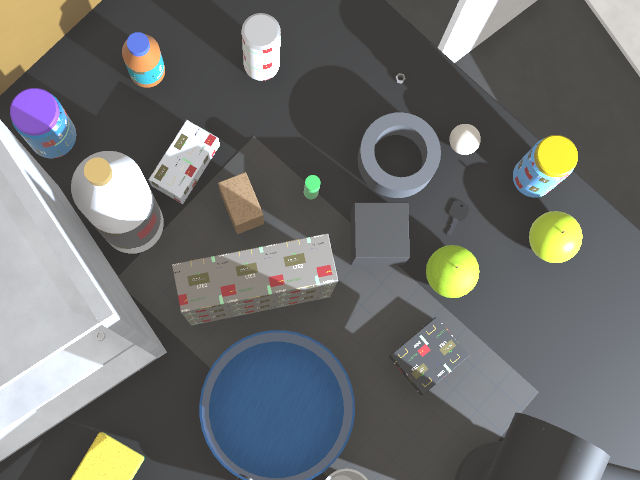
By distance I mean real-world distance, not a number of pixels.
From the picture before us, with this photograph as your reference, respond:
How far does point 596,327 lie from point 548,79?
1064 millimetres

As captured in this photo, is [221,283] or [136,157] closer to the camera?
[221,283]

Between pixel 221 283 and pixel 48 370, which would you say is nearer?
pixel 48 370

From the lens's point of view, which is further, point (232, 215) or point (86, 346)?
point (232, 215)

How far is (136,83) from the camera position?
58.81 inches

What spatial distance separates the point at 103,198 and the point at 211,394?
36.3 centimetres

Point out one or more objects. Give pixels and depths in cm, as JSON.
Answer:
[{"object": "bottle", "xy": [143, 60], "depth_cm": 141.1}]

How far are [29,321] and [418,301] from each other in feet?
2.20

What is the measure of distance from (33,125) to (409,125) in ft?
1.70

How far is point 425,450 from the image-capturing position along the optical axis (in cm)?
142.5

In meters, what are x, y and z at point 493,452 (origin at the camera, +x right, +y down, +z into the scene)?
(0.237, 0.290, 1.395)

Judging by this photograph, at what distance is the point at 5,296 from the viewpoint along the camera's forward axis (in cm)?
93.0

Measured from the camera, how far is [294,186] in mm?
1482

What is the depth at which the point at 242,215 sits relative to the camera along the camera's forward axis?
1.40 metres

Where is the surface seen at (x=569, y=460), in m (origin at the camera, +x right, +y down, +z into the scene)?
(0.232, 0.205, 0.951)

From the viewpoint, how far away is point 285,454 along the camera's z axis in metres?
1.41

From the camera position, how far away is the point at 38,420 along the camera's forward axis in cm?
139.2

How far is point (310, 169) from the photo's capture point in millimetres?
1489
